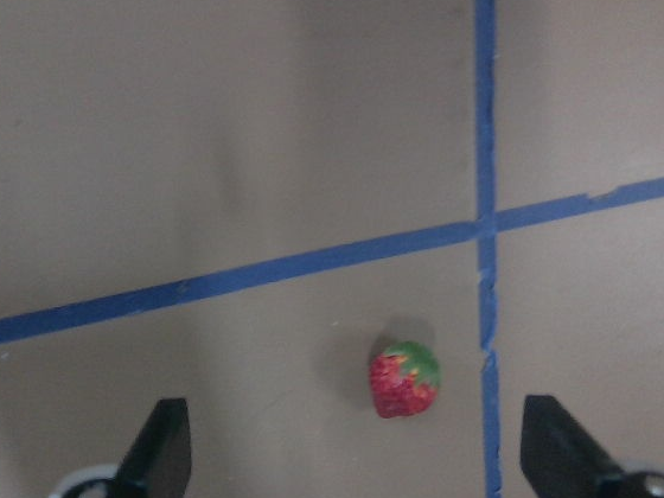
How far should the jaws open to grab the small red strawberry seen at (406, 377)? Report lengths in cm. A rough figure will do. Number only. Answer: 3
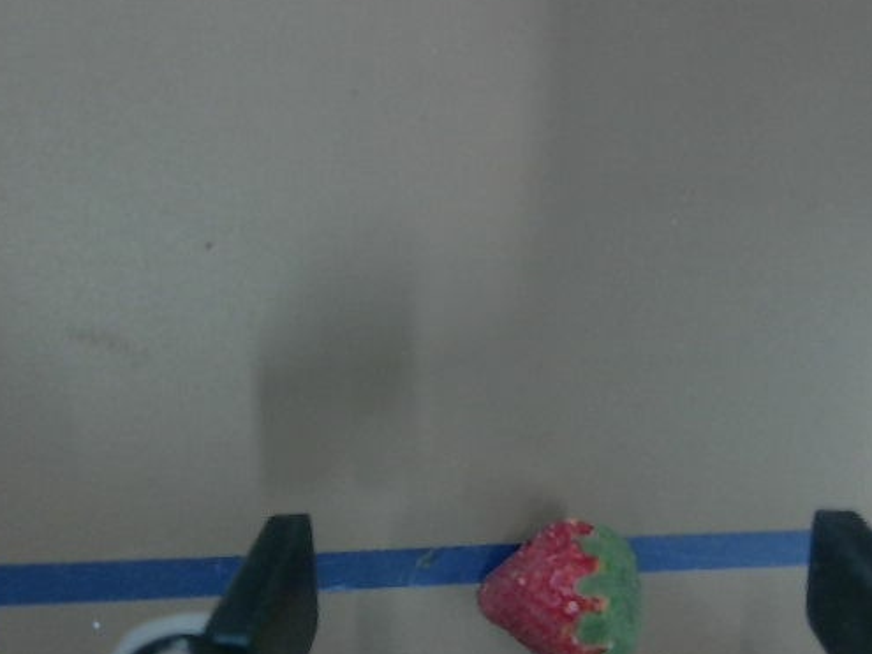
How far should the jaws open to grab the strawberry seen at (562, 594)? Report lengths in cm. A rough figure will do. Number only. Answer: 3
